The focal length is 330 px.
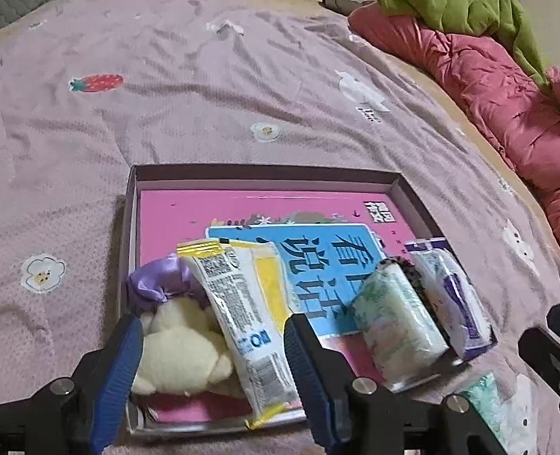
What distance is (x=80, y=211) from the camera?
25.1 cm

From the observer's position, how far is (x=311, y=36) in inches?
28.61

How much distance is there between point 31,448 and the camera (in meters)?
0.04

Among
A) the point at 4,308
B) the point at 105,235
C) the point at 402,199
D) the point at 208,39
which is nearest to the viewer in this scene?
the point at 4,308

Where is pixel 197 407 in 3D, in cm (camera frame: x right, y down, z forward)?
(-4.7, 11.2, 17.9)

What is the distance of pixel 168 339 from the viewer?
0.557 feet

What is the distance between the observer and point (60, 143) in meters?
0.29

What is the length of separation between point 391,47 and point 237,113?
2.558 feet

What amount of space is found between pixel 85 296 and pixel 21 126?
0.24m

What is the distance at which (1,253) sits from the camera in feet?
0.63

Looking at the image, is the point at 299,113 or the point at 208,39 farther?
the point at 208,39

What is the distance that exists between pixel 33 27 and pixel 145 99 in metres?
0.41

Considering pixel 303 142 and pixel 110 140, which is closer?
pixel 110 140

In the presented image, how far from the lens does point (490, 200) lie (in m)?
0.48

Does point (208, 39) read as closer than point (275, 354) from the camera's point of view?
No

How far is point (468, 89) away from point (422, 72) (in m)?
0.19

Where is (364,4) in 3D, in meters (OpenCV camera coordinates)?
(0.396, -0.916, 1.129)

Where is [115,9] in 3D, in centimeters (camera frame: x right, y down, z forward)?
(-34.5, -50.6, 56.7)

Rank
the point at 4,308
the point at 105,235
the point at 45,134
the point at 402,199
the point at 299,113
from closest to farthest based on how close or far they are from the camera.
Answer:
the point at 4,308 → the point at 105,235 → the point at 45,134 → the point at 402,199 → the point at 299,113

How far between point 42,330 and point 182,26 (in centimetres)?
61.7

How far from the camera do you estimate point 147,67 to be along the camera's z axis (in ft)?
1.40

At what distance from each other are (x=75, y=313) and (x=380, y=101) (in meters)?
0.57

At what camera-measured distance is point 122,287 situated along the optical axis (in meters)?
0.20
